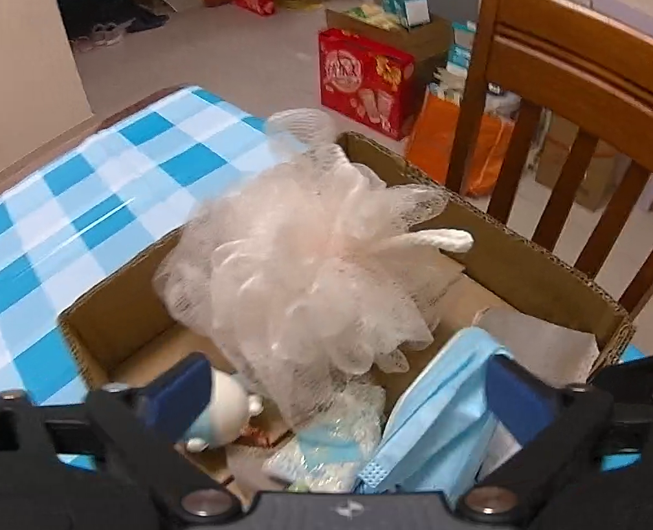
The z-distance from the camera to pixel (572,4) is 18.7 in.
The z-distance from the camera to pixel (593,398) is 3.5 in.
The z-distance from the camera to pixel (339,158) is 10.3 in.
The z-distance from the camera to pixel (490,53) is 22.6 in.
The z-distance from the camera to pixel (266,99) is 79.5 in.
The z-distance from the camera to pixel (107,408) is 3.4 in.
